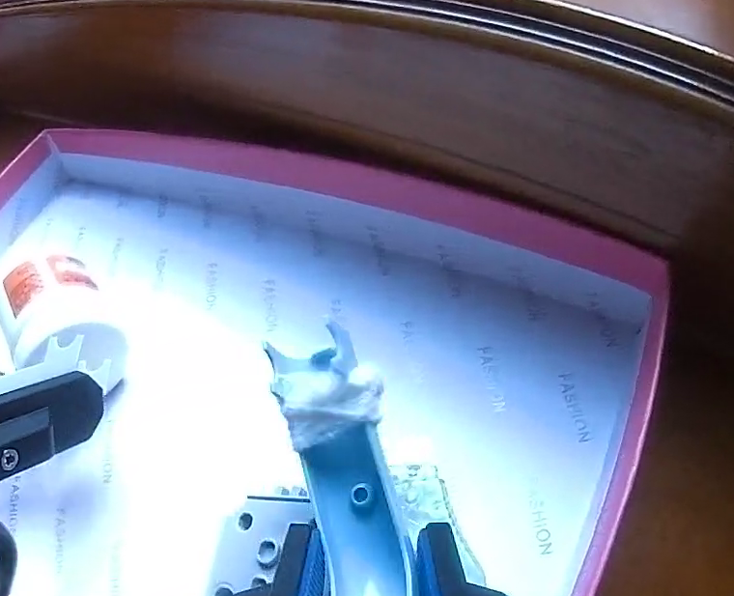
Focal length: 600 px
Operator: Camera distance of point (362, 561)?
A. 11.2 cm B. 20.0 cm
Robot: A
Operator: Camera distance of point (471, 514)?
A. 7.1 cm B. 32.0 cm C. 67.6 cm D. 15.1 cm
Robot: D
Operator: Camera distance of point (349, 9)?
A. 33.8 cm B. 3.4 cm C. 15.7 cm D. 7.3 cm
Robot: C
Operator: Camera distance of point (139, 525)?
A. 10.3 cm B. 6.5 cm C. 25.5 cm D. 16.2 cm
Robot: D
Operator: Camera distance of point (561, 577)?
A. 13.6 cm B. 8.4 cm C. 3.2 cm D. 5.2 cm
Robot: A
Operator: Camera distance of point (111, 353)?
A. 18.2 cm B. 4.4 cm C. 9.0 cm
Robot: A
